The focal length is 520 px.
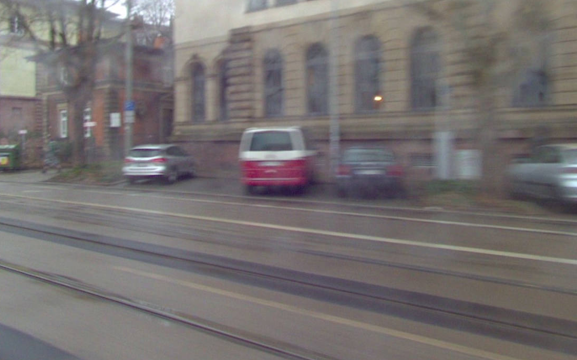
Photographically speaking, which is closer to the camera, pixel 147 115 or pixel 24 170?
pixel 24 170

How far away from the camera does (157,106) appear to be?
33432mm

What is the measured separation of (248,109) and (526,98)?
36.0 ft

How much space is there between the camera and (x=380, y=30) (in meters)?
19.8

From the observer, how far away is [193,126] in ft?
86.5

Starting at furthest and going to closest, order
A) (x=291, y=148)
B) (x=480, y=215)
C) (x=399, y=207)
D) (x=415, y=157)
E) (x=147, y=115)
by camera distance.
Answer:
1. (x=147, y=115)
2. (x=415, y=157)
3. (x=291, y=148)
4. (x=399, y=207)
5. (x=480, y=215)

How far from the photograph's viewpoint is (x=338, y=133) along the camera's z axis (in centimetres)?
2082

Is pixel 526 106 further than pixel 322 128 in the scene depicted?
No

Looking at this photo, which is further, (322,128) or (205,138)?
(205,138)

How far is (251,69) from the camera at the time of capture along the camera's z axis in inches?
914

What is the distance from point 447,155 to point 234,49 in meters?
11.5

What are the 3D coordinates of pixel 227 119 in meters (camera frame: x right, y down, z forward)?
(-3.06, -2.90, 25.70)

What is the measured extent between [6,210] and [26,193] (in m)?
5.50

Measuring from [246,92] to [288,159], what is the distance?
9159 millimetres

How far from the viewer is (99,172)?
21375 mm

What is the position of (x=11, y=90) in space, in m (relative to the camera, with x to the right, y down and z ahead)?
(-21.54, -6.74, 38.40)

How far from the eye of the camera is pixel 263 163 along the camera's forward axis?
49.4 ft

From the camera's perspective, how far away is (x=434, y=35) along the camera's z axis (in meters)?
20.2

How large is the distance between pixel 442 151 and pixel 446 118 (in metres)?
1.14

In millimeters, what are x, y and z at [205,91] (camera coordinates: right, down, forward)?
(-4205, -4319, 25783)

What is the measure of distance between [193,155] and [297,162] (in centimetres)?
1237

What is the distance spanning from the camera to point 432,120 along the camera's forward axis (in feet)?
62.4

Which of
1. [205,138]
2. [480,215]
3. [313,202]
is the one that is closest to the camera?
[480,215]
